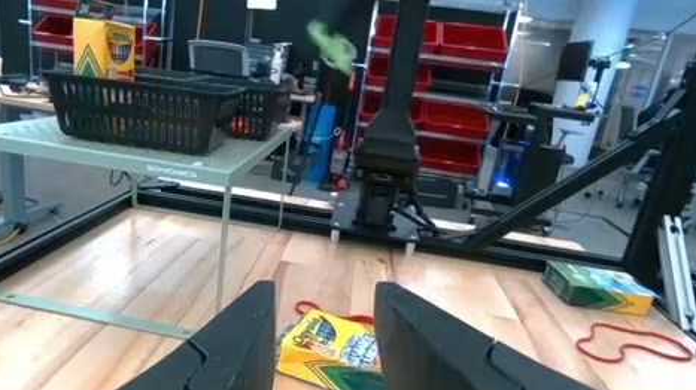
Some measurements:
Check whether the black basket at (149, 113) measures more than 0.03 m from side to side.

yes

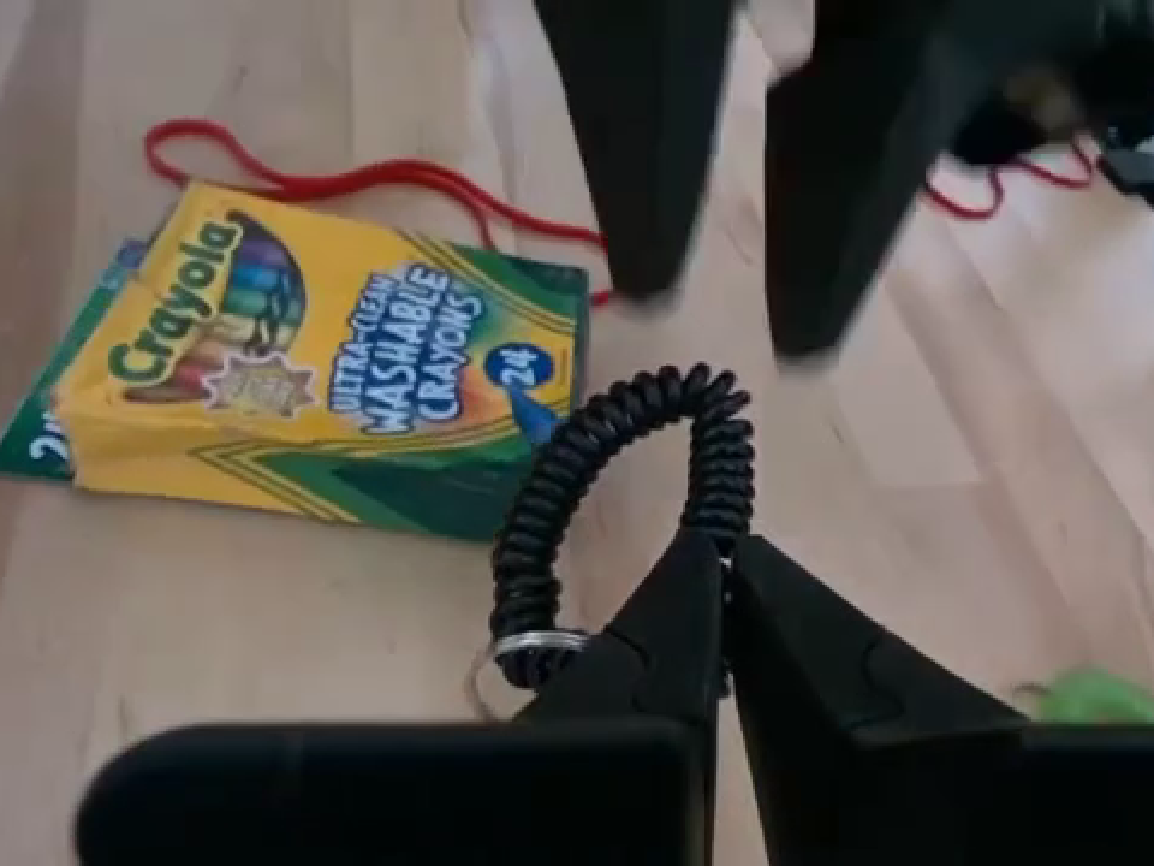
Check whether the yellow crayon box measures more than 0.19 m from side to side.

no

